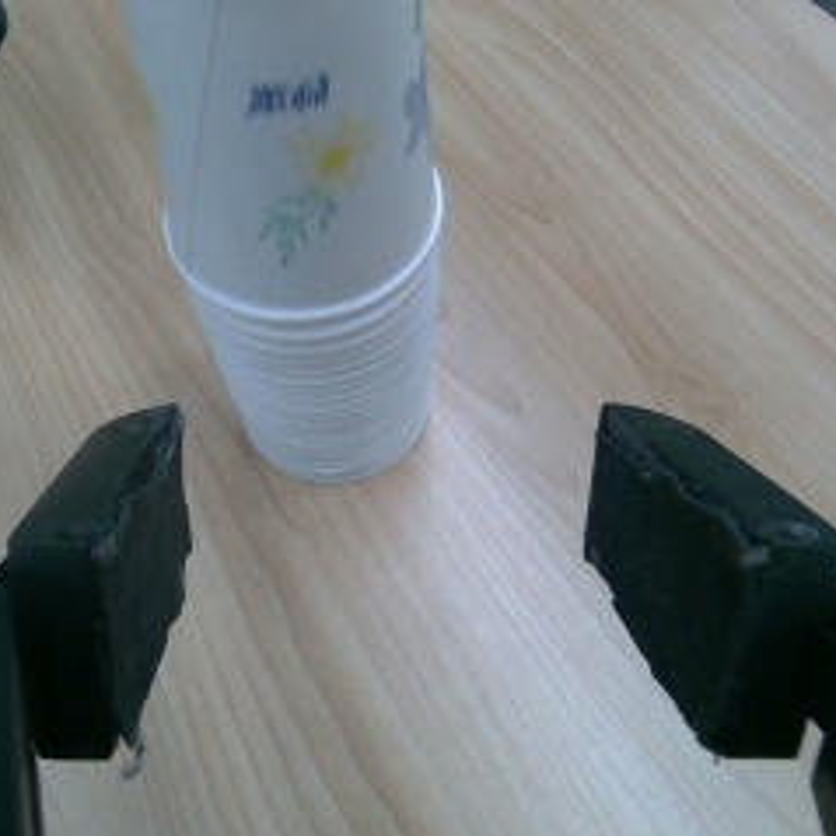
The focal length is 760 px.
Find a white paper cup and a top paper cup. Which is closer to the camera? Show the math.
White paper cup: pixel (327, 365), depth ≈ 20.4 cm
Top paper cup: pixel (285, 78), depth ≈ 13.4 cm
Compare the depths: 13.4 < 20.4
Answer: top paper cup
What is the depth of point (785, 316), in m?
0.293
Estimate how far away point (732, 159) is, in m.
0.329
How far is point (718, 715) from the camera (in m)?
0.073
